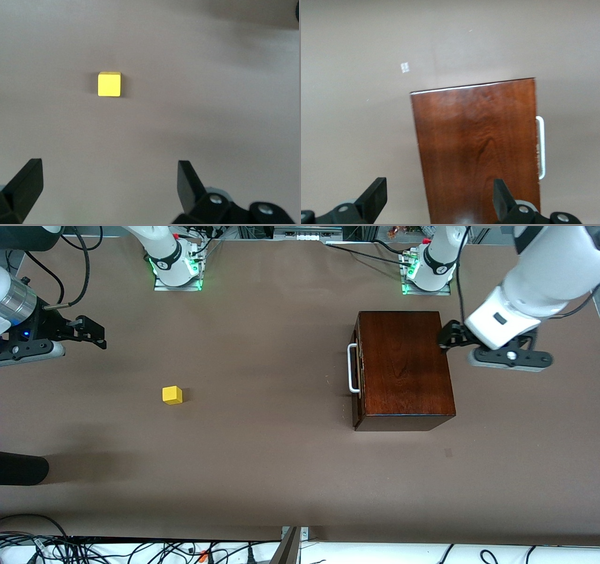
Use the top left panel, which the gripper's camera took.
<question>Could you tell me the side and height adjustment to line the gripper up with the block seen at <110, 84>? I need it in millimeters. Return JSON. Positive means right and up.</question>
<answer>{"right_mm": -24, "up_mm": 14}</answer>
<question>Compute the distance along the gripper's forward axis from the finger tips to the block seen at <110, 84>. I need it in millimeters. Return JSON.</question>
<answer>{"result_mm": 353}</answer>
